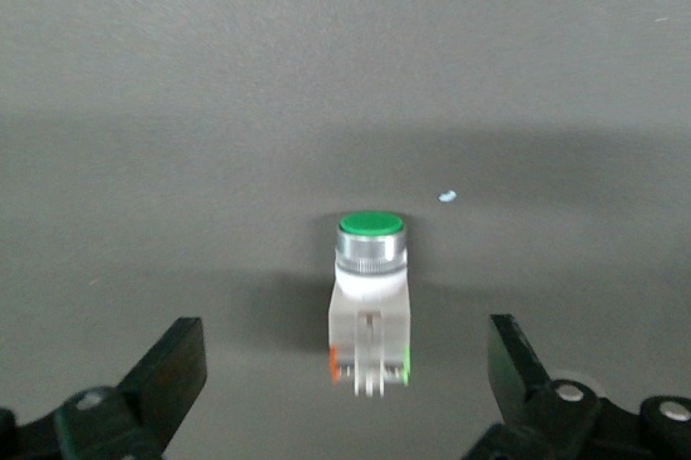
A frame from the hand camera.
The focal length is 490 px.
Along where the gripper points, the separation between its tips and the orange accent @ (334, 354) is 1.7cm.
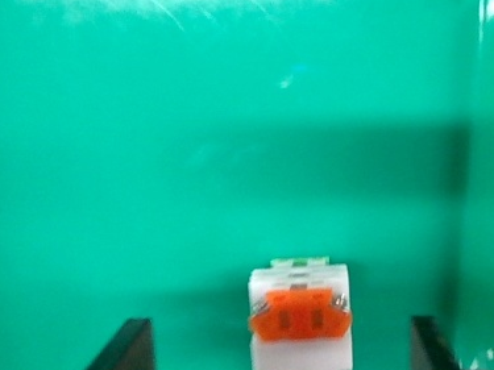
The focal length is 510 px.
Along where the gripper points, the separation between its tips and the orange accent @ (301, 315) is 1.8cm.
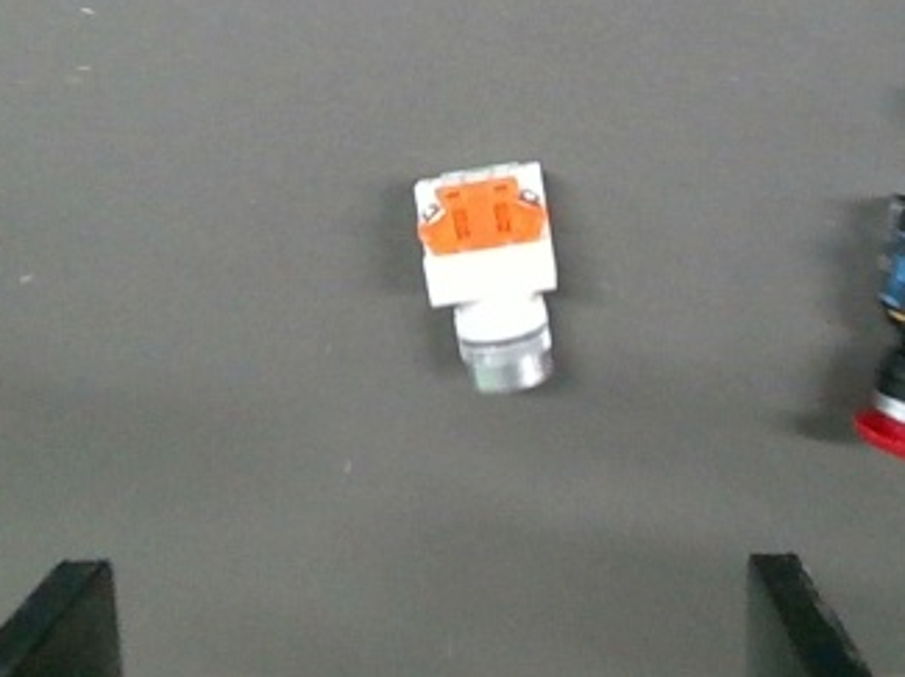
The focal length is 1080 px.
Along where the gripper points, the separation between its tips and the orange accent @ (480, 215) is 14.6cm.
